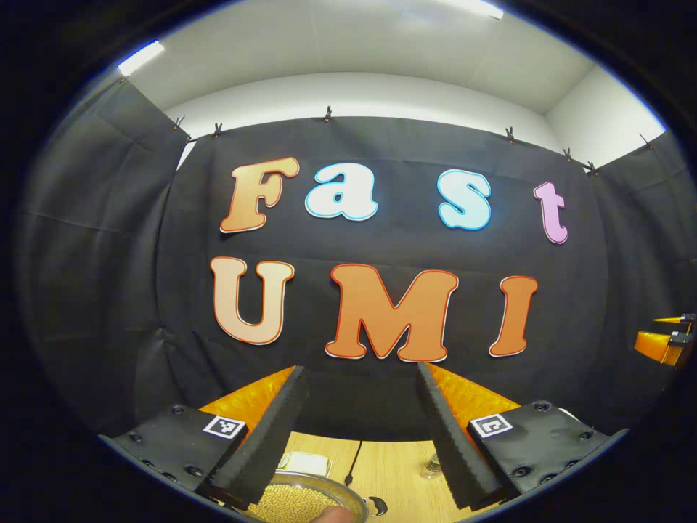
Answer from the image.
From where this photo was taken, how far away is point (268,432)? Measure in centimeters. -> 6.9 cm
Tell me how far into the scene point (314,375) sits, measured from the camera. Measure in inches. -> 25.7 in
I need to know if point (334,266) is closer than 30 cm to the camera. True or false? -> False
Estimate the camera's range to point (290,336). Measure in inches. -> 26.9 in
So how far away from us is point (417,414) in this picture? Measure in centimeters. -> 58.3 cm
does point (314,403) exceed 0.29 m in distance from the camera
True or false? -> True
